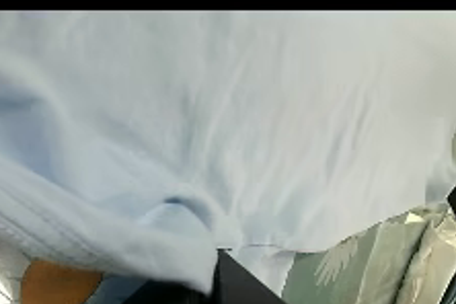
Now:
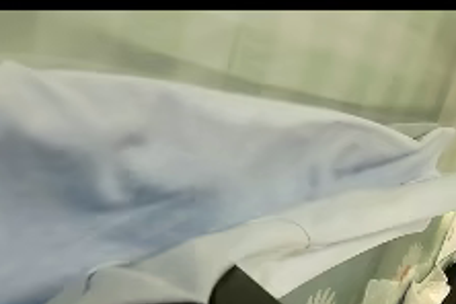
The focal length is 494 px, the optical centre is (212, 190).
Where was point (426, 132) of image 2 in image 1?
out of view
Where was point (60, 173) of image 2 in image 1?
out of view
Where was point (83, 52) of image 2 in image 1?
out of view
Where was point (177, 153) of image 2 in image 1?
out of view
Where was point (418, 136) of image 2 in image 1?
out of view
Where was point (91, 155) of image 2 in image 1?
out of view
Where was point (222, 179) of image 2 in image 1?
out of view
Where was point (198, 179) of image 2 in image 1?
out of view
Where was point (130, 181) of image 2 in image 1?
out of view
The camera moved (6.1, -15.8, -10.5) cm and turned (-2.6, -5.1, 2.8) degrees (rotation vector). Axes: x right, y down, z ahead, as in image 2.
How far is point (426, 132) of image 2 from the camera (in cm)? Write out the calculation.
In image 1: out of view, so can't triangulate
Depth by eye ≈ 58.0 cm
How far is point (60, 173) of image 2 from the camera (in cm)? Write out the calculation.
In image 1: out of view, so can't triangulate
Depth by eye ≈ 21.8 cm
